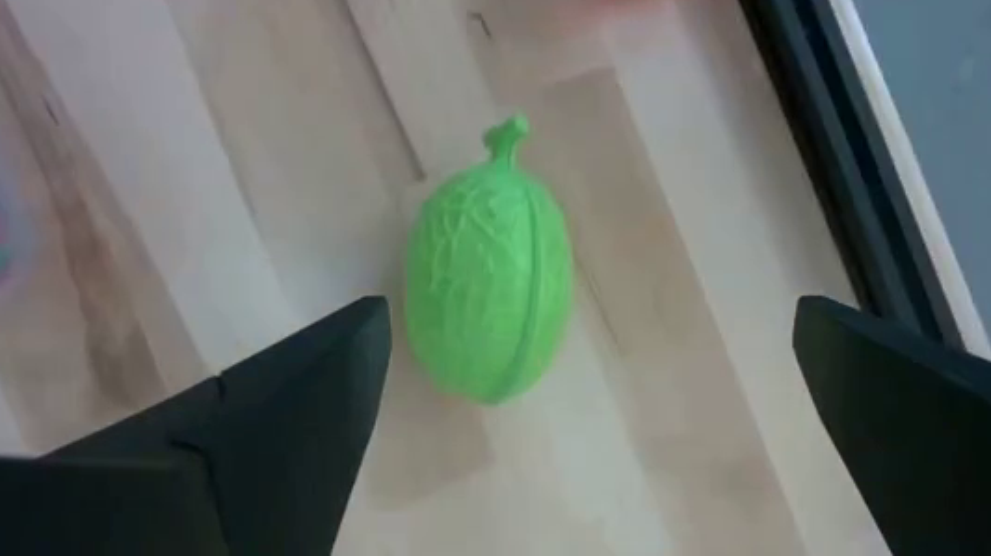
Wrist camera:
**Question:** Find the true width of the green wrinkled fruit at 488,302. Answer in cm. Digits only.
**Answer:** 5

